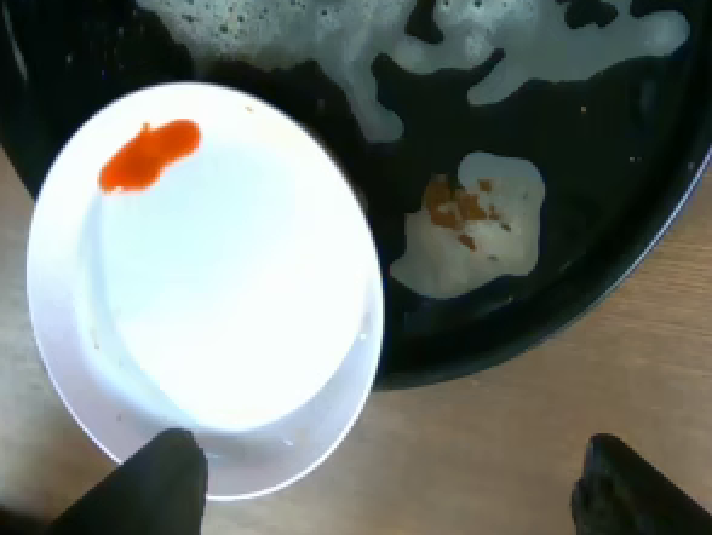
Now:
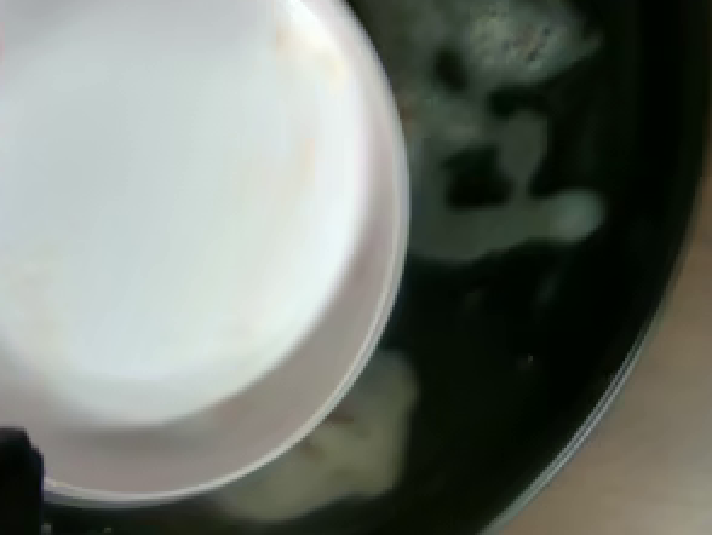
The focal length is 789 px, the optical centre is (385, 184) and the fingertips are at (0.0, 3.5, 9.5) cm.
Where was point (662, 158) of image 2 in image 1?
out of view
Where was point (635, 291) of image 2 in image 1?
out of view
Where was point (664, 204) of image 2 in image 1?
out of view
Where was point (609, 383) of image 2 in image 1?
[695, 168]
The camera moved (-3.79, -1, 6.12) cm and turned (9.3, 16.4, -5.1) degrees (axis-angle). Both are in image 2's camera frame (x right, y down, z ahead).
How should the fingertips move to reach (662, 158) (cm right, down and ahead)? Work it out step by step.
In image 1: out of view, so can't triangulate
Depth by eye ≈ 21.8 cm
Right of the camera = (x − centre x) × depth / focal length = (662 − 385) × 21.8 / 789 = 7.7 cm
Down from the camera = (y − centre y) × depth / focal length = (158 − 184) × 21.8 / 789 = -0.7 cm
Offset = (right, down, depth) − fingertips = (7.7, -0.7, 21.8) − (0.0, 3.5, 9.5) = (7.7, -4.2, 12.3) cm
Between the fingers? no
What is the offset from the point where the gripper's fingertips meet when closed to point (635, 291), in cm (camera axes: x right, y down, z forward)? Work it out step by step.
In image 1: out of view, so can't triangulate
Depth by eye ≈ 21.8 cm
Right of the camera = (x − centre x) × depth / focal length = (635 − 385) × 21.8 / 789 = 6.9 cm
Down from the camera = (y − centre y) × depth / focal length = (291 − 184) × 21.8 / 789 = 3.0 cm
Offset = (right, down, depth) − fingertips = (6.9, 3.0, 21.8) − (0.0, 3.5, 9.5) = (6.9, -0.5, 12.3) cm
Between the fingers? no
